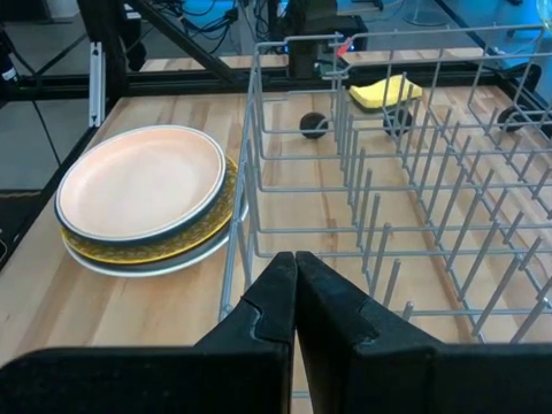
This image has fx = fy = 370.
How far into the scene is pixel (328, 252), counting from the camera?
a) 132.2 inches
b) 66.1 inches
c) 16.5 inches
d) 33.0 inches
c)
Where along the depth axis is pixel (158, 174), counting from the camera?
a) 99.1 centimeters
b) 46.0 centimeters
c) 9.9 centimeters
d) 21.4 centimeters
b)
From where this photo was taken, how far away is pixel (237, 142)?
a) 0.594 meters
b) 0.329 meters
a)
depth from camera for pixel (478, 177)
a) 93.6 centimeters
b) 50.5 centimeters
b)
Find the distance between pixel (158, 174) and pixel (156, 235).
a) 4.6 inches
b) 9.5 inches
a)
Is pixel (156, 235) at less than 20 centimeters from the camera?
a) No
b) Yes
a)
